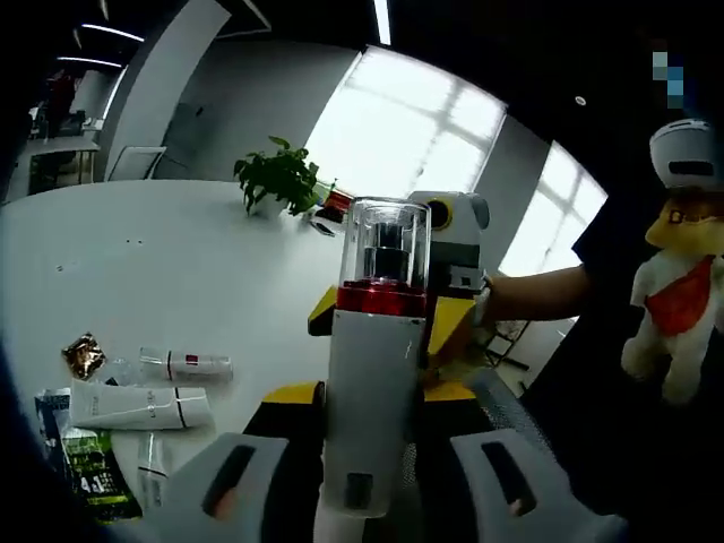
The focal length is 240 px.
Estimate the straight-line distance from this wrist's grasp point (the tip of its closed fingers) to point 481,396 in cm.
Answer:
19.4

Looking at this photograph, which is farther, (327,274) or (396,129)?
(396,129)

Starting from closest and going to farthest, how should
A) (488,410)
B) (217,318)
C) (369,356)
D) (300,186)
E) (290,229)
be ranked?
1. (369,356)
2. (488,410)
3. (217,318)
4. (300,186)
5. (290,229)

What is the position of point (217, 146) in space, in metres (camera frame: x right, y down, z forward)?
(-1.858, -1.540, 2.240)

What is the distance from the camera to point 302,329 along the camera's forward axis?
1.372 ft

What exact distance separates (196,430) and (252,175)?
900mm

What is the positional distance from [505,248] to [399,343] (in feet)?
8.843

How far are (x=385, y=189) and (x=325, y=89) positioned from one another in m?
1.356

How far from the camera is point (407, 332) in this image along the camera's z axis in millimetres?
89

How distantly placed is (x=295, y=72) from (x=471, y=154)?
7.305ft

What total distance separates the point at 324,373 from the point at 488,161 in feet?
8.470

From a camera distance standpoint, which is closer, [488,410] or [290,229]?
[488,410]

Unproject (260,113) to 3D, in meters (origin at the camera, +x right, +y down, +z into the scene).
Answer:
(-1.241, -1.821, 2.132)

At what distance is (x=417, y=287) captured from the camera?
0.097m

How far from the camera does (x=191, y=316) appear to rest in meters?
0.299

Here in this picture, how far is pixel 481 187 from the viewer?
219.3cm

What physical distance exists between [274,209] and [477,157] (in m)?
2.230

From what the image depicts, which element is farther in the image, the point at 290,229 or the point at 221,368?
the point at 290,229

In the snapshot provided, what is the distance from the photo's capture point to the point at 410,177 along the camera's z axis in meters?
2.316

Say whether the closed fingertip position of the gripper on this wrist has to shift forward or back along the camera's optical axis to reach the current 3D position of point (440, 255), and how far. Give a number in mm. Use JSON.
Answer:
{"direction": "forward", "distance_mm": 73}

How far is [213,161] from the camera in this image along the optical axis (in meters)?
2.294

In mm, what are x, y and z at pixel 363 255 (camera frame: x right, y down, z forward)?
(-2, -6, 99)

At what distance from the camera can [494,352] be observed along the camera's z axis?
2.466 metres

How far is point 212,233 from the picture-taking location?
0.574 meters

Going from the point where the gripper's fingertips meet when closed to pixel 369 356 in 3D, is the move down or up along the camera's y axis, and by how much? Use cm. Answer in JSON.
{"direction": "up", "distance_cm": 1.8}

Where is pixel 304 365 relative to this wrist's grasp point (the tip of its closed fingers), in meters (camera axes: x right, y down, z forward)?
(-0.094, 0.096, 0.214)

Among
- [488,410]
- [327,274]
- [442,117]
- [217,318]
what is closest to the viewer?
[488,410]
